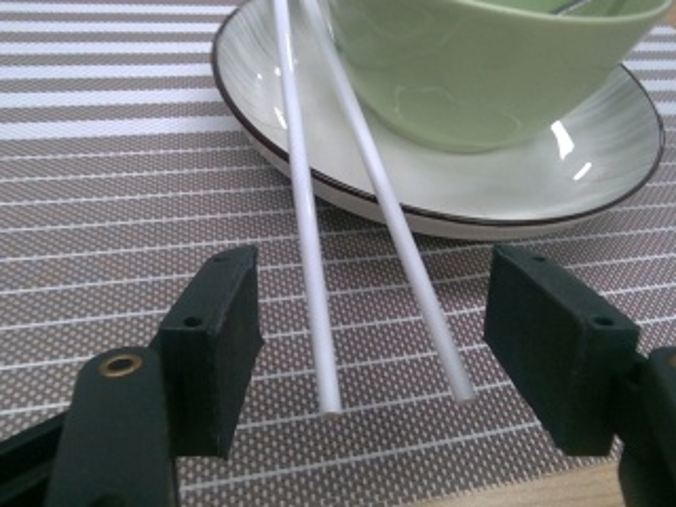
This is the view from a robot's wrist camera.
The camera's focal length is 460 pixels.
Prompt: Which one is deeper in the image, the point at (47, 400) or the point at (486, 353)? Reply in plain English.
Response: Comparing the point at (486, 353) with the point at (47, 400), the object at greater depth is the point at (486, 353).

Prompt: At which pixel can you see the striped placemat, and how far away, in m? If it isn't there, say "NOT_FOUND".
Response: (36, 191), 0.163 meters

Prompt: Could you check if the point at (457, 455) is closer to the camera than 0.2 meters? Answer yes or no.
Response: yes

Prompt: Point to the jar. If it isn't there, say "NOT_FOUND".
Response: NOT_FOUND

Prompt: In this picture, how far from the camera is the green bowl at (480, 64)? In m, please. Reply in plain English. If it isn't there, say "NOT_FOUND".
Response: Measured from the camera, the green bowl at (480, 64) is 0.138 meters away.

